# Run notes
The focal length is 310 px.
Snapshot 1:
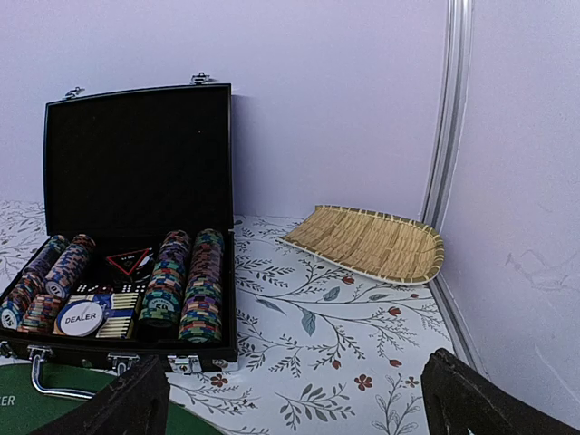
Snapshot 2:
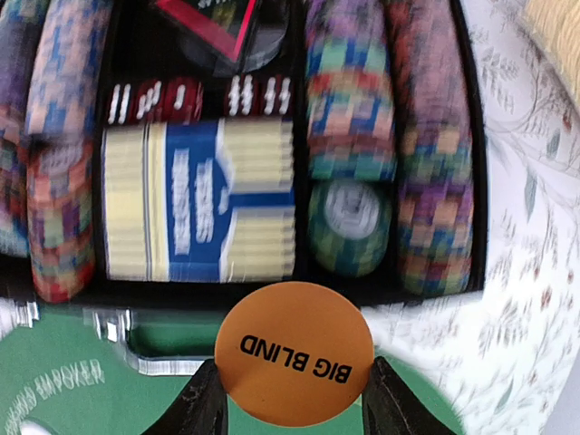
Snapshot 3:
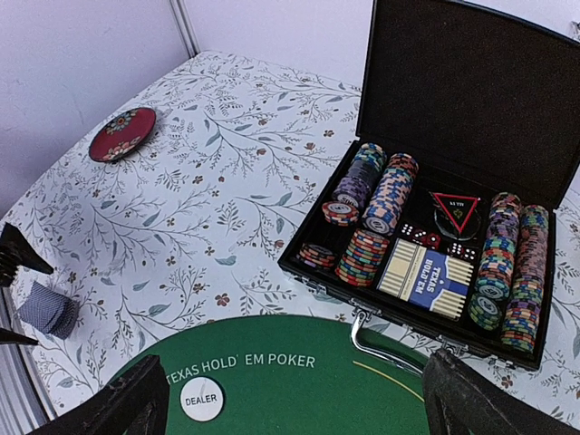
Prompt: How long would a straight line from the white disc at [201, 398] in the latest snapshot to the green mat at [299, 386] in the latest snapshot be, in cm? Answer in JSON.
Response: {"value_cm": 10.2}

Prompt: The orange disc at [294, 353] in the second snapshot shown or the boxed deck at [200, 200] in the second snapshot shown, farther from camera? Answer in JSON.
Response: {"value": "boxed deck"}

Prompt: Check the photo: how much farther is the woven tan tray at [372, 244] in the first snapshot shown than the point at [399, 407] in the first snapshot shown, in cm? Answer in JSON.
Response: {"value_cm": 22.1}

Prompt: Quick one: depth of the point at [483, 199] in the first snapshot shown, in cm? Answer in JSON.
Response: {"value_cm": 35.5}

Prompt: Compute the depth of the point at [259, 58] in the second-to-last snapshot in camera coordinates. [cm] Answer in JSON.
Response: {"value_cm": 13.9}

